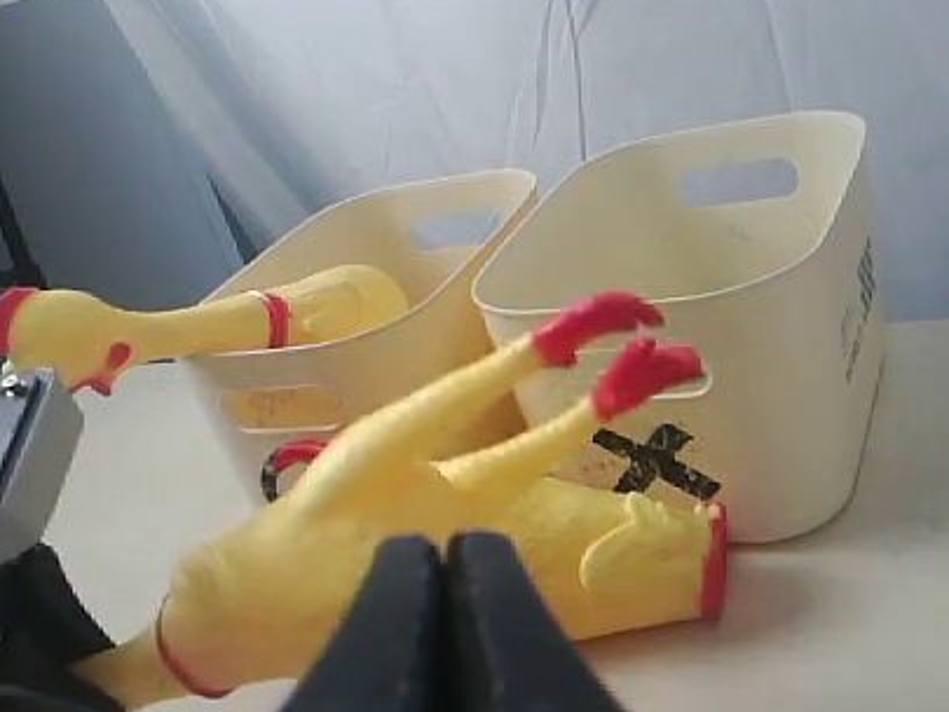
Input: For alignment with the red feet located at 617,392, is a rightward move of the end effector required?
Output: yes
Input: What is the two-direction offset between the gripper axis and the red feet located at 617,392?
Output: 2.4 inches to the right, 3.5 inches down
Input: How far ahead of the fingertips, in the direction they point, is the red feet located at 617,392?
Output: about 10.1 inches
